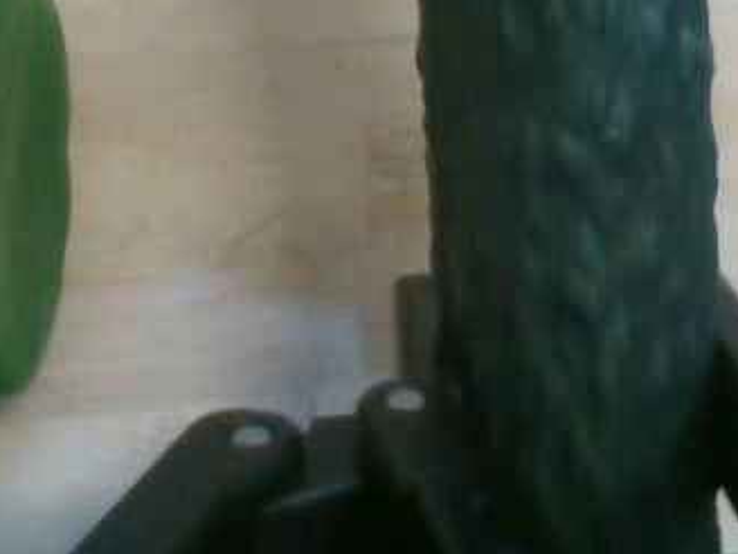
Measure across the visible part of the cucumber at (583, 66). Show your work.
Real size ≈ 3.1 cm
Edge pixels: (424, 79), (712, 57)
Size in the image = √((712 − 424)² + (79 − 57)²) = 289 px
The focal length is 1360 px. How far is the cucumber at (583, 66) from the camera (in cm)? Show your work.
Depth = focal length × real size ÷ size in the image = 1360 × 3.1 ÷ 289 = 14.6 cm
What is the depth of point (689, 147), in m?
0.145
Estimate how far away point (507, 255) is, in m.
0.145
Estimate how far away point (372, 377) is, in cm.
24.1
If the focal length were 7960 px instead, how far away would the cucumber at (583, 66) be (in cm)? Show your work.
Depth = focal length × real size ÷ size in the image = 7960 × 3.1 ÷ 289 = 85.4 cm
